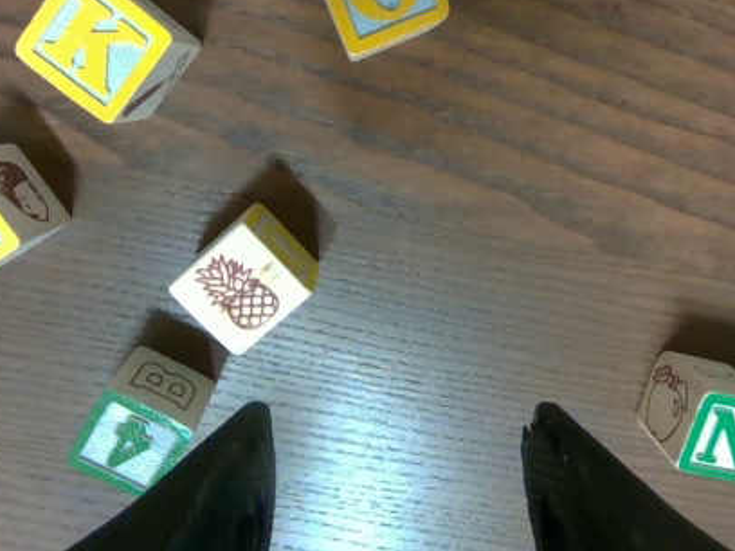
Operator: Hey, how wide's the pineapple block at pixel (x=249, y=281)? I need it in centimeters. Answer in a sentence.
Robot: I'd put it at 3.8 centimeters.
Operator: What depth does the camera see the pineapple block at pixel (x=249, y=281) at? I need it in centimeters. Tell me briefly.
Robot: About 16.6 centimeters.
